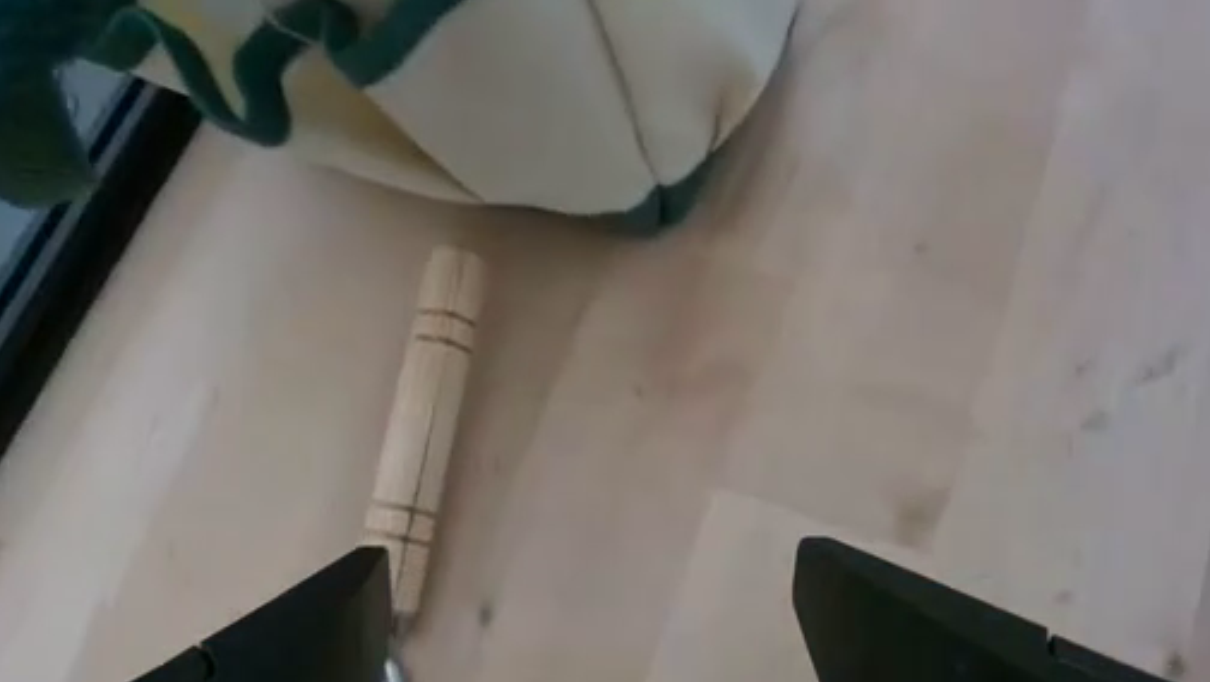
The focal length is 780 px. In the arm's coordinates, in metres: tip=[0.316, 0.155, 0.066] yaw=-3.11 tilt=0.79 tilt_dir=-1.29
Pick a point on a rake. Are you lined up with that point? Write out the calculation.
Rake: pixel (421, 426)
Where the gripper would land if lowered straight down: (638, 641)
Gap right in the image ≈ -0.050 m
Gap up in the image ≈ 0.053 m
Image right, in the arm's axes = (cos(yaw), sin(yaw)) = (cos(-3.11), sin(-3.11)) = (-1.000, -0.032)
Image up, in the arm's axes = (-sin(yaw), cos(yaw)) = (0.032, -1.000)
Move = gap right × image right + gap up × image up = -0.050 × (-1.000, -0.032) + 0.053 × (0.032, -1.000) = (0.052, -0.051) m
Target = tip + move = (0.316, 0.155) + (0.052, -0.051) = (0.368, 0.104) m
Length of the move = √(0.052² + (-0.051)²) = 0.073 m
Lined up (within 0.02 m)? 0.073 ≥ 0.02, so no
